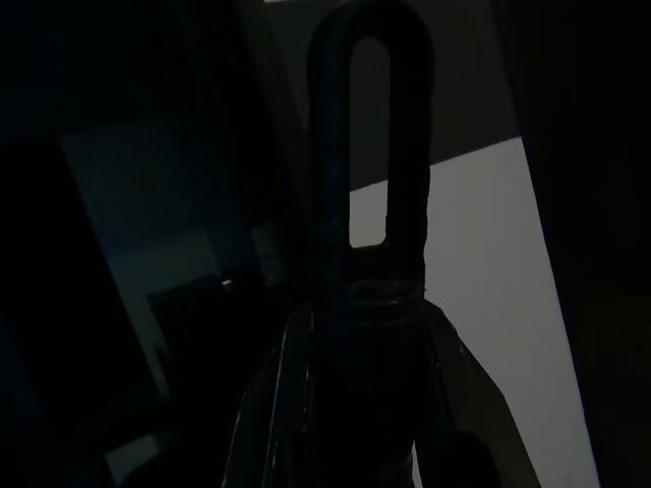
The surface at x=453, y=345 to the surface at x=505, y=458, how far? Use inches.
~0.7 inches
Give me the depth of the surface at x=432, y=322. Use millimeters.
~77 millimeters
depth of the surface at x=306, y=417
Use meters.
~0.066 meters
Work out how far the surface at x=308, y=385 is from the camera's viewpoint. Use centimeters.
~6.9 centimeters
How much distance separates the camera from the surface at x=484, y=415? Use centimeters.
~6.7 centimeters
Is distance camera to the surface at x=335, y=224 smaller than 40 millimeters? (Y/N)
N
